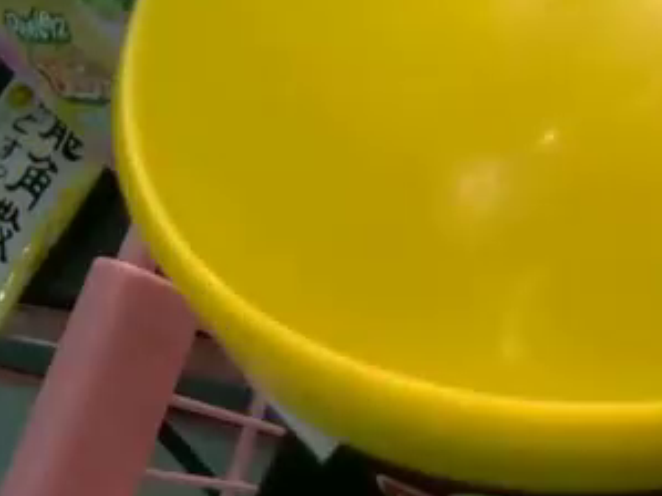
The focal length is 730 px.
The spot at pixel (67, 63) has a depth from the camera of 33.8 centimetres.
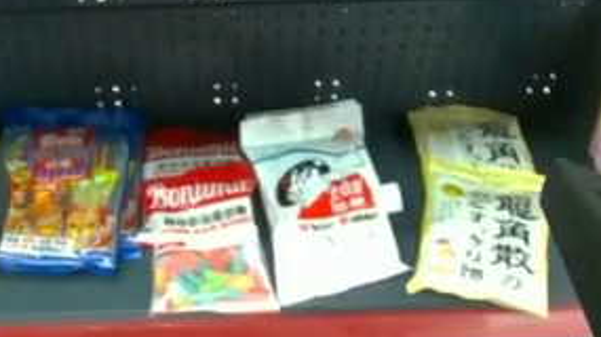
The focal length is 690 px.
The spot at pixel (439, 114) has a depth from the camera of 87.1 centimetres.
